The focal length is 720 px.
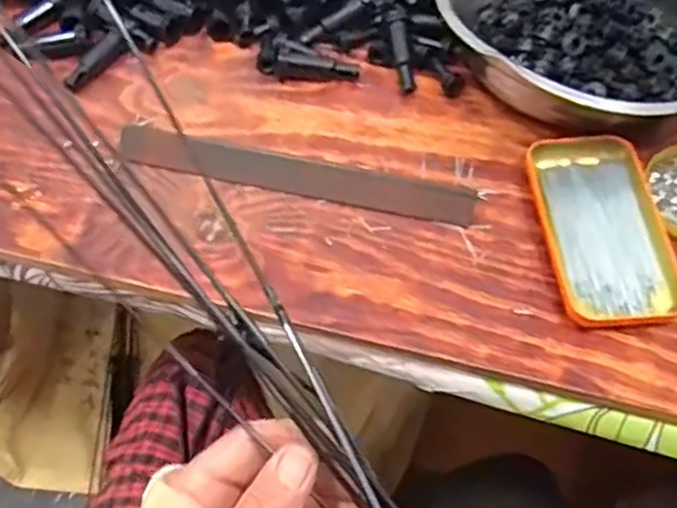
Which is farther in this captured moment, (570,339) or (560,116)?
(560,116)

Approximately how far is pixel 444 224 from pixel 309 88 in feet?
0.548

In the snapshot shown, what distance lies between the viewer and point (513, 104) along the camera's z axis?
1.859 feet

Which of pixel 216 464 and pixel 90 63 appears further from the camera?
pixel 90 63

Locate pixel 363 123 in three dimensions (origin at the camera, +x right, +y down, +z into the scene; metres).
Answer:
(0.019, -0.103, 0.573)

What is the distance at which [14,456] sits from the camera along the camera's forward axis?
1.144 metres

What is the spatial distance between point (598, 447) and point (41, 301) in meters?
0.917

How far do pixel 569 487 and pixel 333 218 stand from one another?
79.3 cm

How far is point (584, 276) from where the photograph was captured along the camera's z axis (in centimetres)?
50.3

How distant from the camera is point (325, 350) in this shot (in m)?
0.505

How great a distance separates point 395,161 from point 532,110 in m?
0.110

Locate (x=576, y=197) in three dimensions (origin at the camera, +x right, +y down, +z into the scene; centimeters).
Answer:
(17.2, -4.0, 53.7)

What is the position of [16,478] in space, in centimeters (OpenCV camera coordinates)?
(-53.6, 37.5, 114.4)

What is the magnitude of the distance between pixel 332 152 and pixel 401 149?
0.053 m

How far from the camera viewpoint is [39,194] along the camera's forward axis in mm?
525

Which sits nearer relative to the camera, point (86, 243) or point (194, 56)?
point (86, 243)

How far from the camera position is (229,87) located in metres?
0.592

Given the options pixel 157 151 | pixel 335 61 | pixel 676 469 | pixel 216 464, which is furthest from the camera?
pixel 676 469

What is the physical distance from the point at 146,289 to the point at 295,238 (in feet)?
0.365

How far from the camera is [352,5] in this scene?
0.608m

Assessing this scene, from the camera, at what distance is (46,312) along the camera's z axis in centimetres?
118.0

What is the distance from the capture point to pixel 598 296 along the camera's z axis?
494 millimetres

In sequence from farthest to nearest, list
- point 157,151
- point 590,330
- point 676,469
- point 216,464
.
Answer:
1. point 676,469
2. point 157,151
3. point 590,330
4. point 216,464
